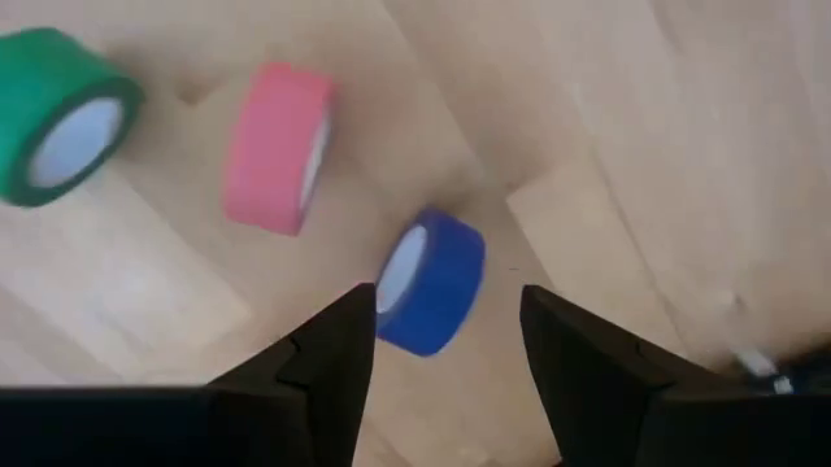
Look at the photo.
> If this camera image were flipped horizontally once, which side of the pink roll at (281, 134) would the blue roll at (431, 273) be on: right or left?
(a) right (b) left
b
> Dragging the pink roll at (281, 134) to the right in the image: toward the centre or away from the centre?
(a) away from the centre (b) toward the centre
b
